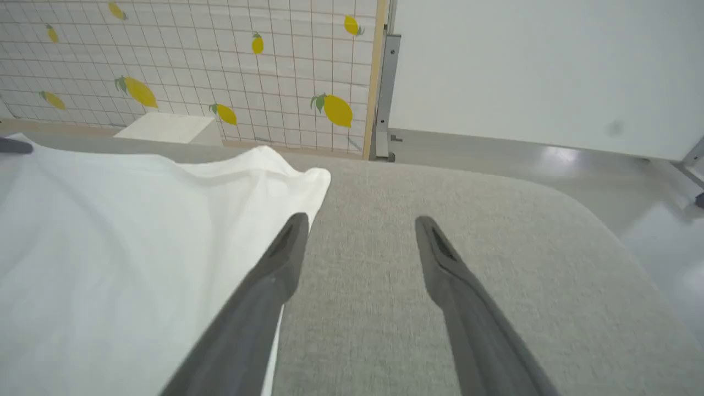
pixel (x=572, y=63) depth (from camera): 30.2 in
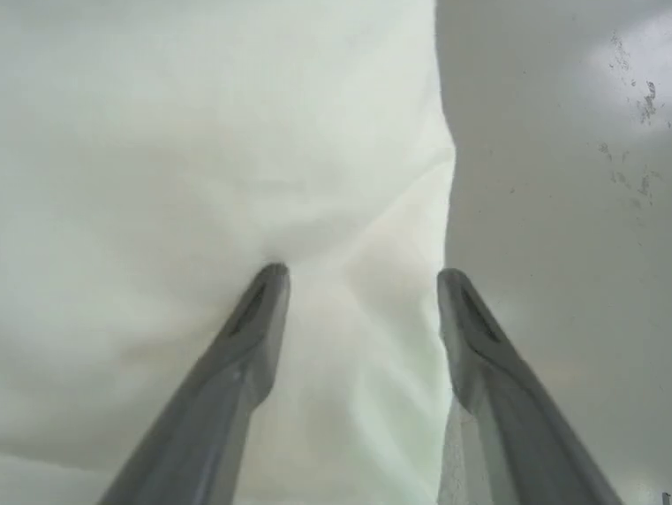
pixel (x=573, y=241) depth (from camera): 27.3 in
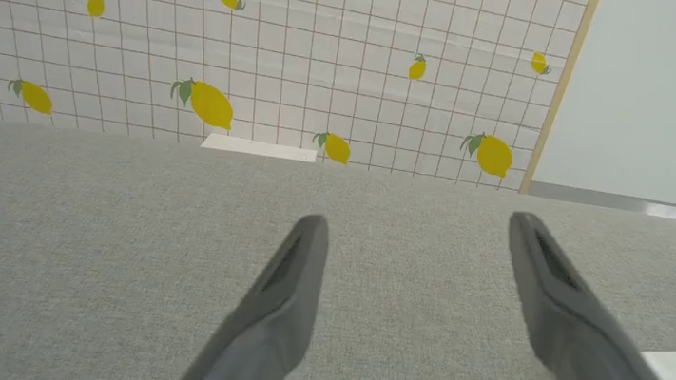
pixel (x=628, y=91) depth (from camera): 42.5 in
